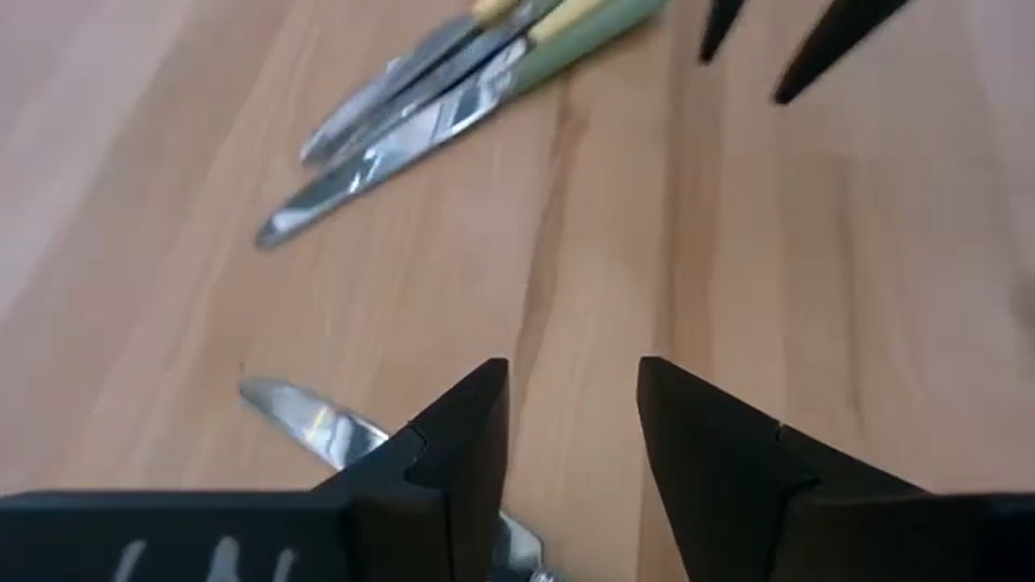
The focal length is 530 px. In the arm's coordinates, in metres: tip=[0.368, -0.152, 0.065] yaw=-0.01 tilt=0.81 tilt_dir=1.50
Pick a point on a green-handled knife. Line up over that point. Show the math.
Green-handled knife: pixel (579, 25)
Going straight down, the gripper lands at: (541, 447)
Gap right in the picture ≈ 0.020 m
Gap up in the picture ≈ 0.194 m
Picture right, in the arm's axes = (cos(yaw), sin(yaw)) = (cos(-0.01), sin(-0.01)) = (1.000, -0.010)
Picture up, in the arm's axes = (-sin(yaw), cos(yaw)) = (0.010, 1.000)
Move = gap right · picture right + gap up · picture up = 0.020 · (1.000, -0.010) + 0.194 · (0.010, 1.000) = (0.022, 0.194) m
Target = tip + move = (0.368, -0.152) + (0.022, 0.194) = (0.390, 0.042) m
Distance to move = √(0.022² + 0.194²) = 0.195 m
Lined up already (within 0.02 m)? 0.195 ≥ 0.02, so no
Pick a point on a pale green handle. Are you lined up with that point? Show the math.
Pale green handle: pixel (558, 50)
Going straight down, the gripper lands at: (541, 447)
Gap right in the picture ≈ 0.010 m
Gap up in the picture ≈ 0.177 m
Picture right, in the arm's axes = (cos(yaw), sin(yaw)) = (cos(-0.01), sin(-0.01)) = (1.000, -0.010)
Picture up, in the arm's axes = (-sin(yaw), cos(yaw)) = (0.010, 1.000)
Move = gap right · picture right + gap up · picture up = 0.010 · (1.000, -0.010) + 0.177 · (0.010, 1.000) = (0.012, 0.177) m
Target = tip + move = (0.368, -0.152) + (0.012, 0.177) = (0.380, 0.025) m
Distance to move = √(0.012² + 0.177²) = 0.177 m
Lined up (within 0.02 m)? 0.177 ≥ 0.02, so no
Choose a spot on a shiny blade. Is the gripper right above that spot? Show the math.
Shiny blade: pixel (461, 107)
Going straight down, the gripper lands at: (541, 447)
Gap right in the picture ≈ -0.033 m
Gap up in the picture ≈ 0.145 m
Picture right, in the arm's axes = (cos(yaw), sin(yaw)) = (cos(-0.01), sin(-0.01)) = (1.000, -0.010)
Picture up, in the arm's axes = (-sin(yaw), cos(yaw)) = (0.010, 1.000)
Move = gap right · picture right + gap up · picture up = -0.033 · (1.000, -0.010) + 0.145 · (0.010, 1.000) = (-0.032, 0.145) m
Target = tip + move = (0.368, -0.152) + (-0.032, 0.145) = (0.336, -0.007) m
Distance to move = √((-0.032)² + 0.145²) = 0.148 m
Lined up (within 0.02 m)? 0.148 ≥ 0.02, so no
